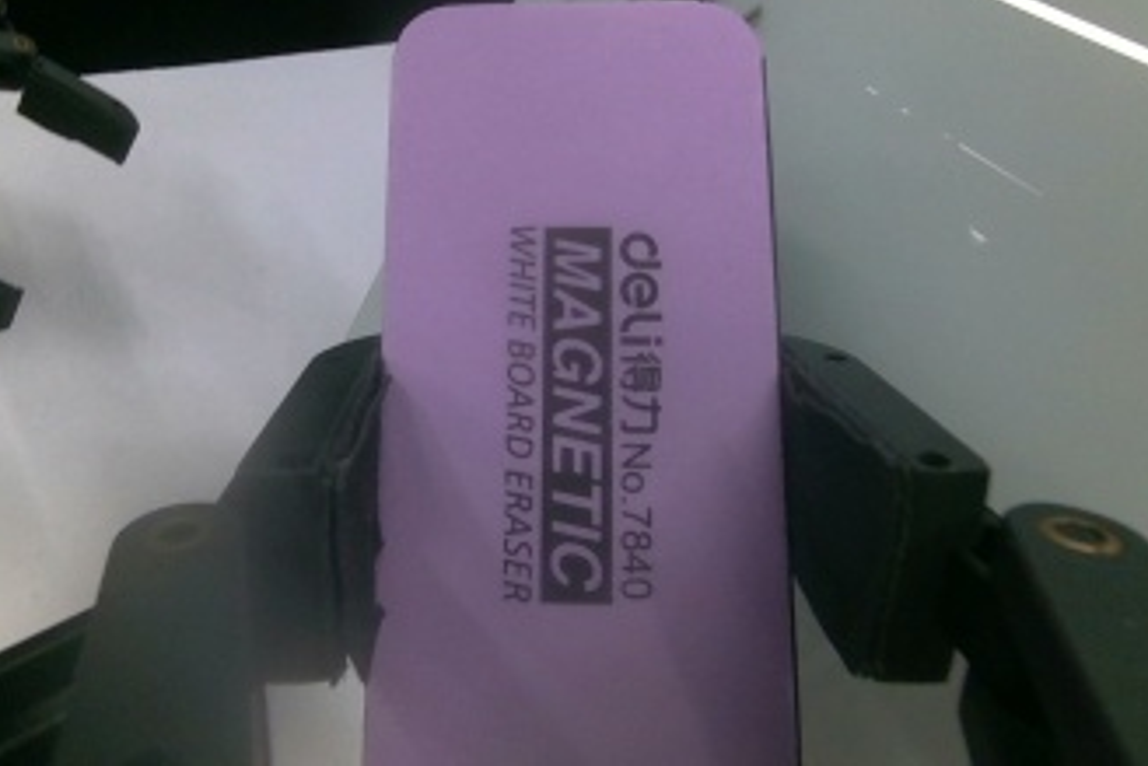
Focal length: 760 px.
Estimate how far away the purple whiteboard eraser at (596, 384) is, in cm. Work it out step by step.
Real span ≈ 4.1 cm
Edge pixels: (390, 384), (775, 384)
Span in the image = 775 − 390 = 385 px
Depth = focal length × real span / span in the image = 760 × 4.1 / 385 = 8.1 cm
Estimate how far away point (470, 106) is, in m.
0.087
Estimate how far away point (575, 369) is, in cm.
8.0
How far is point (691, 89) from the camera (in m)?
0.085
